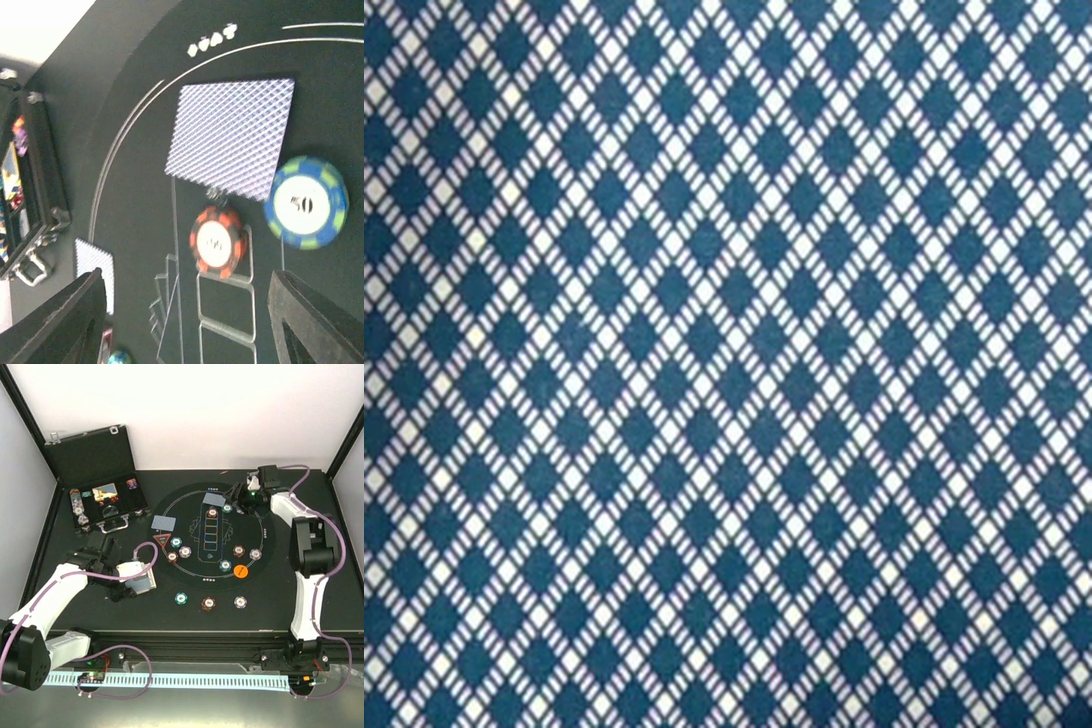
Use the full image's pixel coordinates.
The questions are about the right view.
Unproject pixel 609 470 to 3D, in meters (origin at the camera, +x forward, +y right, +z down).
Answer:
(0.074, -0.008, 0.007)

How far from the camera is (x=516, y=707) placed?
7.6 cm

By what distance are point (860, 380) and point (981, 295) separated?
0.033ft

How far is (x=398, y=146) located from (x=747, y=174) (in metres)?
0.023

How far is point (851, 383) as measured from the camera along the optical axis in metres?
0.075

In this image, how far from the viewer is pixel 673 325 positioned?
7.3cm

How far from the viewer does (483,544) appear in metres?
0.074

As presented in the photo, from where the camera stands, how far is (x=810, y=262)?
0.073 metres

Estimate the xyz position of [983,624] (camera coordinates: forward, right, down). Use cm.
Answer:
(7.8, 1.8, 1.8)

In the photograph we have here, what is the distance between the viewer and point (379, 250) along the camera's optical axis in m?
0.070

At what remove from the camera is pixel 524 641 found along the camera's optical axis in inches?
2.97

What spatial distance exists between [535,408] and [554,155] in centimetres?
1.7

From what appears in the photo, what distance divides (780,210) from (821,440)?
0.053 feet

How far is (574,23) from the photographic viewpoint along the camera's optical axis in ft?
0.228

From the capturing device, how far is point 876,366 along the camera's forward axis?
0.245ft

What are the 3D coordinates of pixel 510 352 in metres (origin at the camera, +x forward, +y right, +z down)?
(0.072, -0.015, -0.001)
